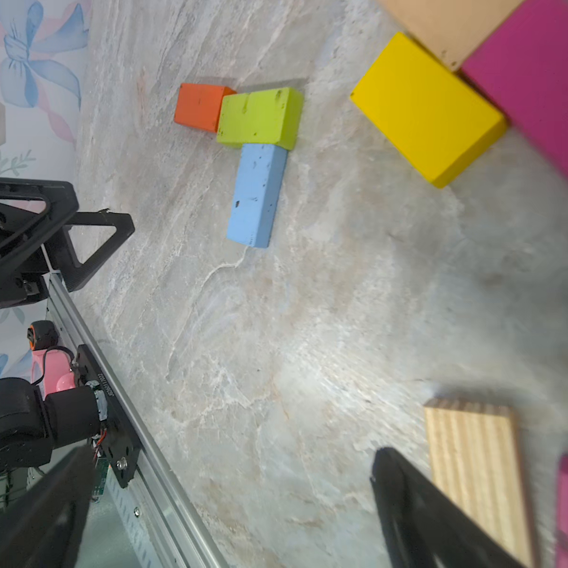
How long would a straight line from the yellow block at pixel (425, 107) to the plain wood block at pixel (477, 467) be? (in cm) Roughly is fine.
14
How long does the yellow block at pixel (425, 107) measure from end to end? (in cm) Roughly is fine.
6
